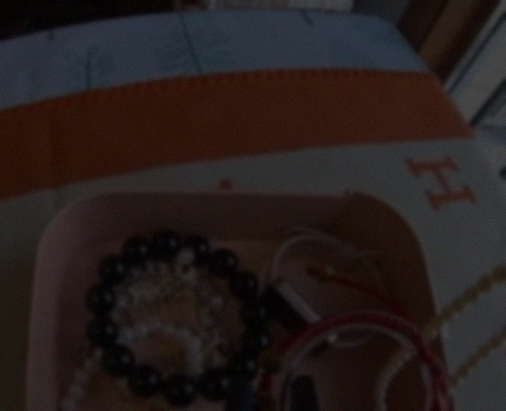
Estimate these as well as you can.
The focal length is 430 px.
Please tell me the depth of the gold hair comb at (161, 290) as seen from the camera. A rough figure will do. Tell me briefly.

Close to 204 mm.

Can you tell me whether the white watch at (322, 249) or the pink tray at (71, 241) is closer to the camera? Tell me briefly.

the pink tray

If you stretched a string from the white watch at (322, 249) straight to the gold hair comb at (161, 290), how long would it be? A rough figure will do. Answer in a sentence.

My estimate is 88 mm.

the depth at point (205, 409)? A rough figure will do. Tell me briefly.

180 mm or so.

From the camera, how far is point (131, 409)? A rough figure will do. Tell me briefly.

Looks like 173 mm.

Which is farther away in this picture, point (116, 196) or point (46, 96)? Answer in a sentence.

My answer is point (46, 96).

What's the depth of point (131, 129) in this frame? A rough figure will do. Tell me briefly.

263 mm from the camera.

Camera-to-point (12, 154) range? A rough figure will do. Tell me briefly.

Roughly 240 mm from the viewpoint.

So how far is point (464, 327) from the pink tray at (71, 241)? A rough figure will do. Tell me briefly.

Approximately 226 mm.

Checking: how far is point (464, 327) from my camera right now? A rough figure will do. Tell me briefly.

Approximately 231 mm.

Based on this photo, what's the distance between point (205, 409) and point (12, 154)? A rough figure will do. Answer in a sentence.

That's roughly 192 mm.

